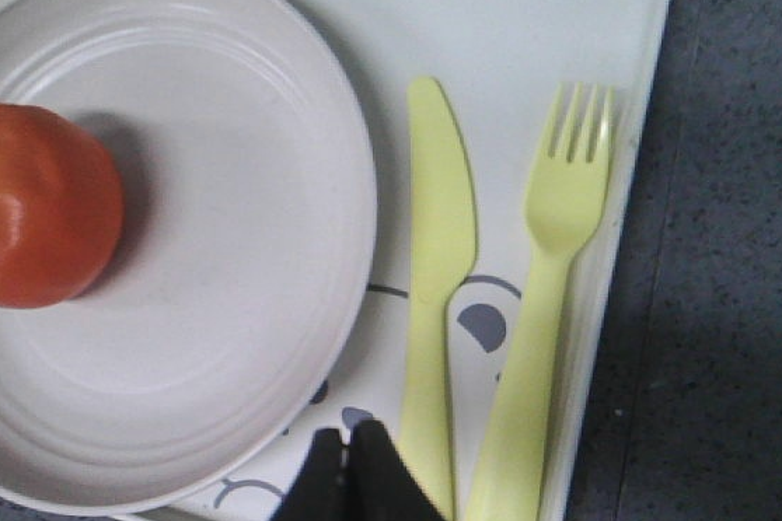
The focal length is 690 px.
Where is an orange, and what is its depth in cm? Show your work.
Position in the image: (11, 193)
Edges: (12, 104), (12, 306)
Apparent size = 306 − 104 = 202 px
Actual size ≈ 6.7 cm
Distance from the camera = focal length × actual size / apparent size = 690 × 6.7 / 202 = 22.9 cm
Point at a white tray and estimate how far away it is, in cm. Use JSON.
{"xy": [501, 35], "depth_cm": 25.0}
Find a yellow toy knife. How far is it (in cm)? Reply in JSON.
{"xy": [444, 234], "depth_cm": 24.1}
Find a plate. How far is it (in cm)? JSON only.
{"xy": [105, 402], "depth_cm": 26.4}
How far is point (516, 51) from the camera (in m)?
0.25
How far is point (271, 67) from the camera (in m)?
0.27
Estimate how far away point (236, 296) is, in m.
0.26
